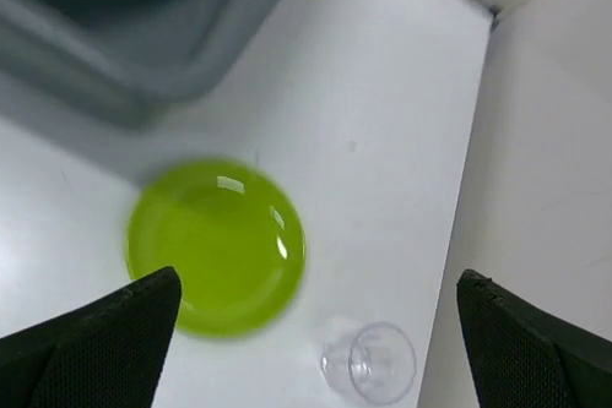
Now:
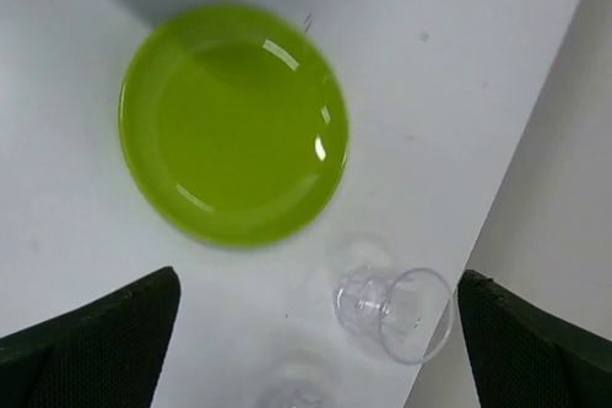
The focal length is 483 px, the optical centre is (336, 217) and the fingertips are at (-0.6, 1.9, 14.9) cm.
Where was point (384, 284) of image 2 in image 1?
[363, 348]
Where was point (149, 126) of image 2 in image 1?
[148, 258]
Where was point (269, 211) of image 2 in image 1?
[250, 303]
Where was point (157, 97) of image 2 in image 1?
[151, 237]
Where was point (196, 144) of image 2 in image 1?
[185, 264]
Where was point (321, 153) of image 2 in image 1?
[284, 251]
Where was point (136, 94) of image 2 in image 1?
[136, 238]
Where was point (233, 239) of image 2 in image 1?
[227, 331]
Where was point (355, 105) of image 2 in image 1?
[304, 211]
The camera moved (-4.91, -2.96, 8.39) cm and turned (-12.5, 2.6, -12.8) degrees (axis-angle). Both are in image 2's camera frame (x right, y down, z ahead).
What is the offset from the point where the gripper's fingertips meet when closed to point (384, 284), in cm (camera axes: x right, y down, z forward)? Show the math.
Match in image 1: (363, 348)
Lens distortion: small
With the camera's turn undone = (363, 348) rotated by (12.5, -2.6, 12.8) degrees = (323, 241)
Shift in x = 323 − 384 = -61 px
Pixels from centre = 323 − 336 = -13 px
Depth = (focal length × move right − pixels from centre × move ahead) ÷ shift = (483 × (-4.91) − (-13) × 8.39) ÷ (-61) = (-2371.53 − (-109.07)) ÷ (-61) = -2262.46 ÷ (-61) = 37.1 cm
Right of the camera = (x − centre x) × depth ÷ focal length = (384 − 336) × 37.1 ÷ 483 = 3.7 cm
Down from the camera = (y − centre y) × depth ÷ focal length = (284 − 217) × 37.1 ÷ 483 = 5.1 cm
From the fingertips = (right, down, depth) − fingertips = (3.7, 5.1, 37.1) − (-0.6, 1.9, 14.9) = (4.3, 3.2, 22.2) cm
Between the fingers? no
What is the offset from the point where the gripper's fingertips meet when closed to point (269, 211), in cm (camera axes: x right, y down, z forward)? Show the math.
Match in image 1: (250, 303)
Lens distortion: small
With the camera's turn undone = (250, 303) rotated by (12.5, -2.6, 12.8) degrees = (223, 174)
Shift in x = 223 − 269 = -46 px
Pixels from centre = 223 − 336 = -113 px
Depth = (focal length × move right − pixels from centre × move ahead) ÷ shift = (483 × (-4.91) − (-113) × 8.39) ÷ (-46) = (-2371.53 − (-948.07)) ÷ (-46) = -1423.46 ÷ (-46) = 30.9 cm
Right of the camera = (x − centre x) × depth ÷ focal length = (269 − 336) × 30.9 ÷ 483 = -4.3 cm
Down from the camera = (y − centre y) × depth ÷ focal length = (211 − 217) × 30.9 ÷ 483 = -0.4 cm
From the fingertips = (right, down, depth) − fingertips = (-4.3, -0.4, 30.9) − (-0.6, 1.9, 14.9) = (-3.7, -2.3, 16.0) cm
Between the fingers? no
